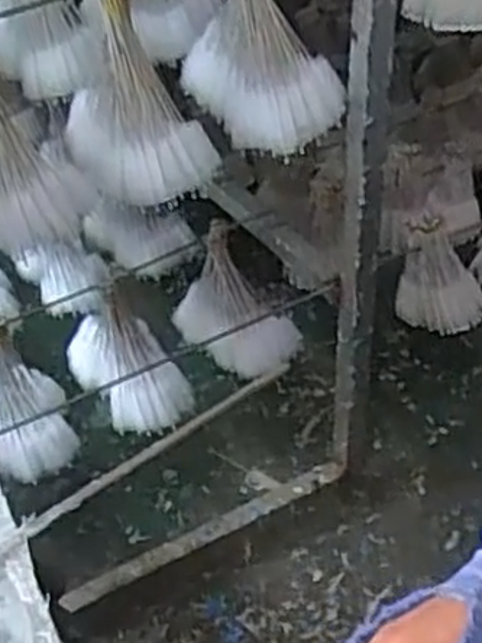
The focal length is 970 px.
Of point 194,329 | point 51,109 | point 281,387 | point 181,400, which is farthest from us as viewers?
point 281,387

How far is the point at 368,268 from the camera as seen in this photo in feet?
3.528

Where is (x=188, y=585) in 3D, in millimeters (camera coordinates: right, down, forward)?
(-65, 331, 1196)

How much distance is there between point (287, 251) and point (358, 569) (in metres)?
0.411

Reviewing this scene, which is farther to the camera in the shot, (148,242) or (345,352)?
(148,242)

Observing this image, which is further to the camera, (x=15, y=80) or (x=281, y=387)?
(x=281, y=387)

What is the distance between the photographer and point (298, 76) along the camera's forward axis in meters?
0.946

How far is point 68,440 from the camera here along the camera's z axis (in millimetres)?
1141

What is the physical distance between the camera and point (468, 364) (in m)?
1.488

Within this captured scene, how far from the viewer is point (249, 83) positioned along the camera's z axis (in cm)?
95.6

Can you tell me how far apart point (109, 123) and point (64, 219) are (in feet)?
0.360

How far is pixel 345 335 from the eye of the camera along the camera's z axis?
115.0 cm

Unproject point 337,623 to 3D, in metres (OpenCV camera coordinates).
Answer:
(0.117, 0.365, 1.164)

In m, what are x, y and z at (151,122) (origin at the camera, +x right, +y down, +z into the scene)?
(-0.082, -0.180, 0.889)

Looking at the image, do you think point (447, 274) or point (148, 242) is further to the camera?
point (148, 242)

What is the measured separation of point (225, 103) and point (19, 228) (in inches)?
10.03

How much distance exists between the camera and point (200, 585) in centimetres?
119.7

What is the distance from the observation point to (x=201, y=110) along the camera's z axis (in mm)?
998

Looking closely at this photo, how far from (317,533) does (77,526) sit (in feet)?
1.033

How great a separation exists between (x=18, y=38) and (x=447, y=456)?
2.567 feet

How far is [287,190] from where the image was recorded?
1305mm

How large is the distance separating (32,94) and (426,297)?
1.700ft

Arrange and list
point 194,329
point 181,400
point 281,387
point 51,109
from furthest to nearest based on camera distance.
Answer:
1. point 281,387
2. point 194,329
3. point 181,400
4. point 51,109
